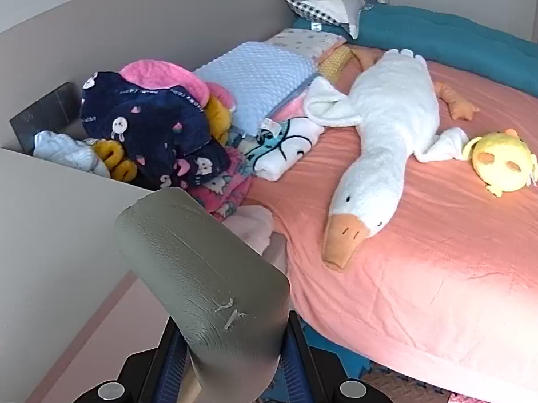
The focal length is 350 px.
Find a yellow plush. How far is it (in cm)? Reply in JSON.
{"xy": [501, 158], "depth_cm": 68.3}
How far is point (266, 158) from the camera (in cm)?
78.6
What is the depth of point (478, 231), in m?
0.65
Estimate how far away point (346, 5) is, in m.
1.34
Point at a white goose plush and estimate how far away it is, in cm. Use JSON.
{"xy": [393, 109], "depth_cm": 78.0}
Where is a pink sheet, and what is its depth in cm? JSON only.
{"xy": [479, 292], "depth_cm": 58.9}
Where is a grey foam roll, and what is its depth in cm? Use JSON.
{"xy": [228, 300], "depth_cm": 9.5}
